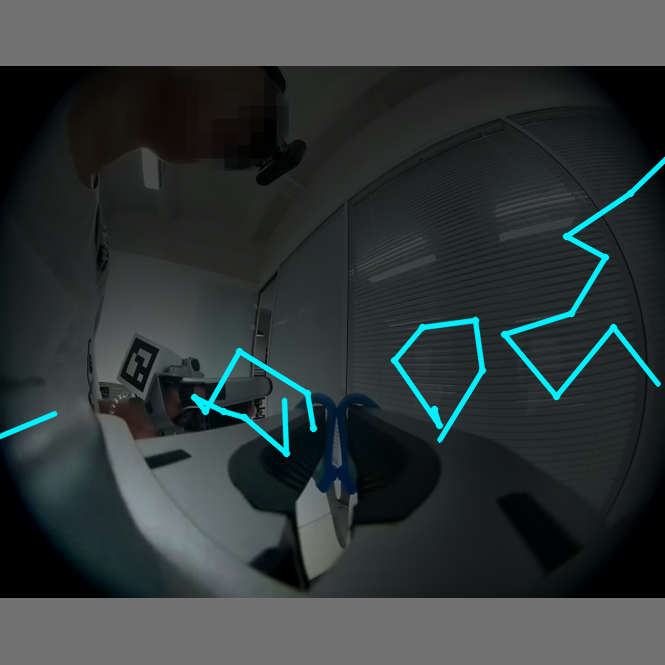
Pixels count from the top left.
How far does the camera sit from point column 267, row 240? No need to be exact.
About 2.52 m
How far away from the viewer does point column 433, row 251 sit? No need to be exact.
About 0.50 m
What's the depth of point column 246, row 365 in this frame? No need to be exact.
About 2.07 m
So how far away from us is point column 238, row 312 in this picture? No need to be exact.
About 2.08 m
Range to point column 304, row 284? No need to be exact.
About 1.16 m
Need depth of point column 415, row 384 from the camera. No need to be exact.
About 0.48 m
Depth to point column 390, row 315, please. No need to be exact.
About 0.60 m
